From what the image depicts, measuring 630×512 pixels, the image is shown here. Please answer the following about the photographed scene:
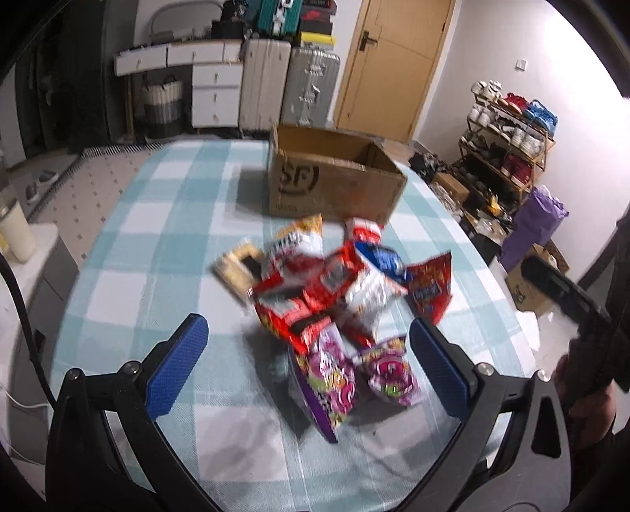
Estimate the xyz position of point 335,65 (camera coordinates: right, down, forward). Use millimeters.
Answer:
(184, -1253, 1333)

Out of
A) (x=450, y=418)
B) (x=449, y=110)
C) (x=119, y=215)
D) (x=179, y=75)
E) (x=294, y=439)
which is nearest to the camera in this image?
(x=294, y=439)

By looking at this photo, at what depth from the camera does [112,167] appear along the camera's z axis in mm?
1148

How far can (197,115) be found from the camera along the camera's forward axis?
144.4cm

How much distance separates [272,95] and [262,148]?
48.41 inches

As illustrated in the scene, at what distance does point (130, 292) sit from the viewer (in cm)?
23.0

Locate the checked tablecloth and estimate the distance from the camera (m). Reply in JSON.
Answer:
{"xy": [158, 252], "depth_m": 0.281}

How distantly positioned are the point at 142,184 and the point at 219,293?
0.299 m

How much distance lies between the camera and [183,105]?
4.753ft

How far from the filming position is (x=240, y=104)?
4.817ft

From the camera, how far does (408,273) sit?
312mm

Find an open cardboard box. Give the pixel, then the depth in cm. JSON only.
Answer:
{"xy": [331, 185], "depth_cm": 33.4}

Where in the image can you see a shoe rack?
(508, 134)

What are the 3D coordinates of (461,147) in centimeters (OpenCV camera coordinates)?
(122.6, -79.1, 154.2)

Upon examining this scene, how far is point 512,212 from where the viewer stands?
45.11 inches

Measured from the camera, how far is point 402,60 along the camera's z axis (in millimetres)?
1712

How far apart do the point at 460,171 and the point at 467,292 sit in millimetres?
1608

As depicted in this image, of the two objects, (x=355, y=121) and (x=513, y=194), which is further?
(x=355, y=121)

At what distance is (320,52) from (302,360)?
1.779 meters

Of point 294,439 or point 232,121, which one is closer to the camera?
point 294,439
